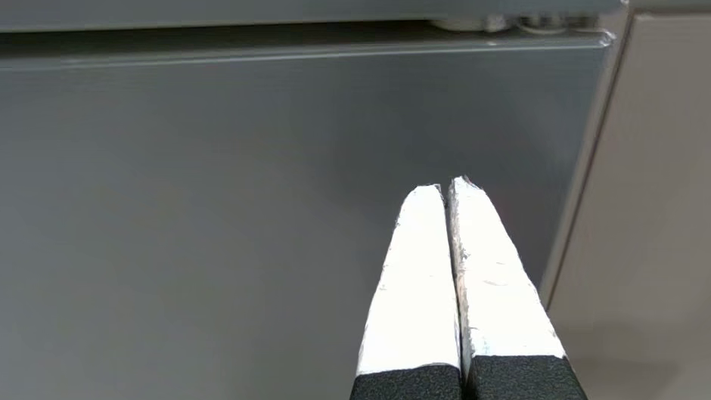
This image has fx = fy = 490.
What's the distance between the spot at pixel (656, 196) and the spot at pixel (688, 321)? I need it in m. 0.190
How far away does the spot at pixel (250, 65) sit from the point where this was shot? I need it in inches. 8.7
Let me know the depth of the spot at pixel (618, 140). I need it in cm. 33.5
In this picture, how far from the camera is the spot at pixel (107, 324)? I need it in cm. 32.9
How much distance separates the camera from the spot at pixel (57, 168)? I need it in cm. 25.2
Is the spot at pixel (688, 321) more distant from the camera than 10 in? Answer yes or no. Yes.
